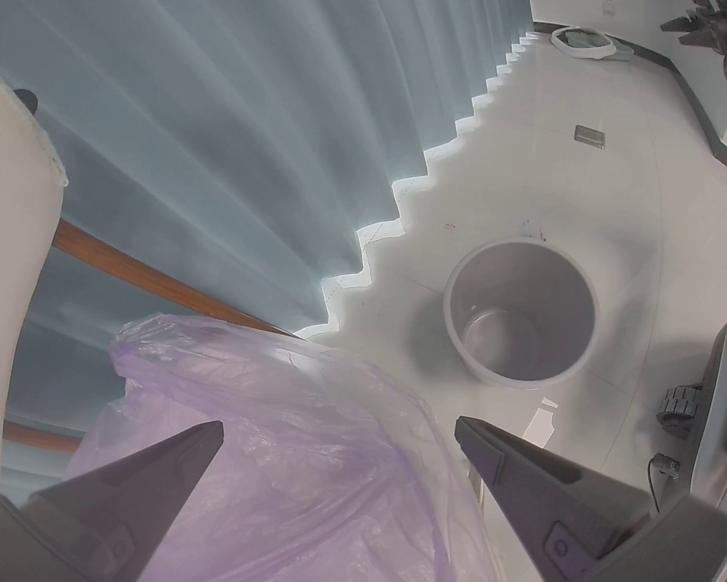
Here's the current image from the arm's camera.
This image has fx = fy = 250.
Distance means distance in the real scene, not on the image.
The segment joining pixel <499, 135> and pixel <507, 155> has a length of 14.5 centimeters.
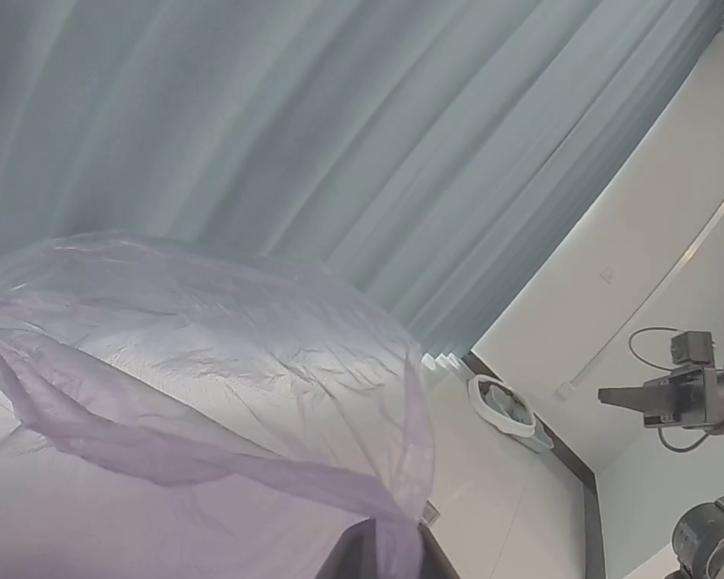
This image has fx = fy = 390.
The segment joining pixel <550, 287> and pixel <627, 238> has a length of 49.2 centimeters.
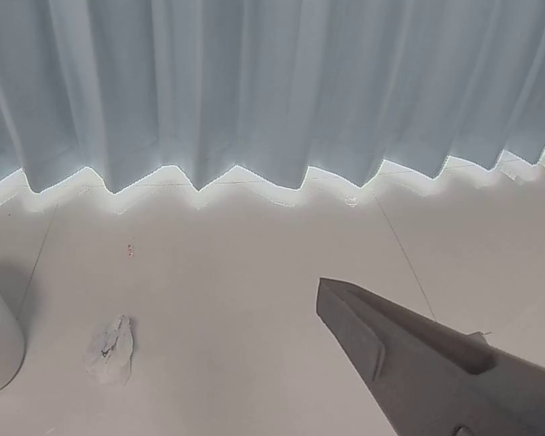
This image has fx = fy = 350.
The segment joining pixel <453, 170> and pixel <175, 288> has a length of 96.8 centimeters.
